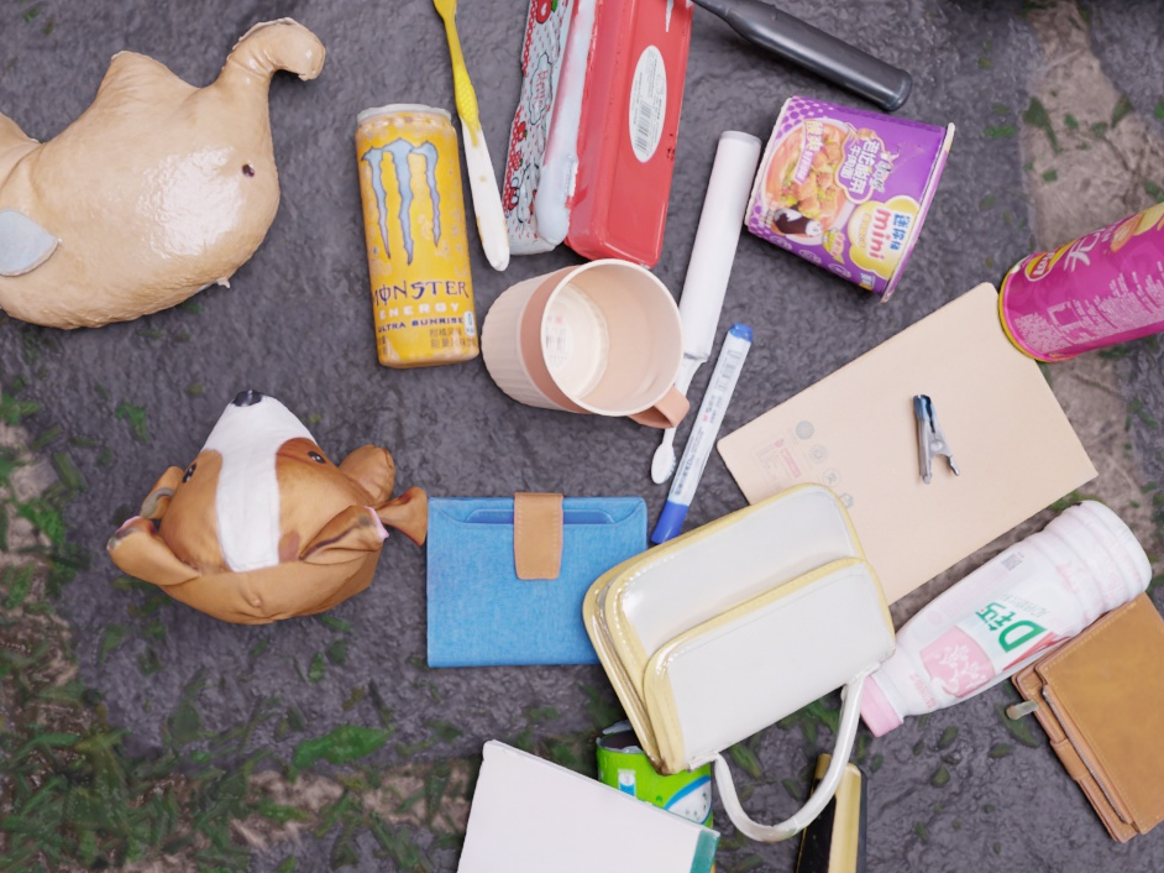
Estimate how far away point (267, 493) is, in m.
0.522
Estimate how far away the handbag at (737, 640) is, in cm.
64.6
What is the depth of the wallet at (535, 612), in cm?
68.3
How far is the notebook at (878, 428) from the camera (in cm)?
72.5
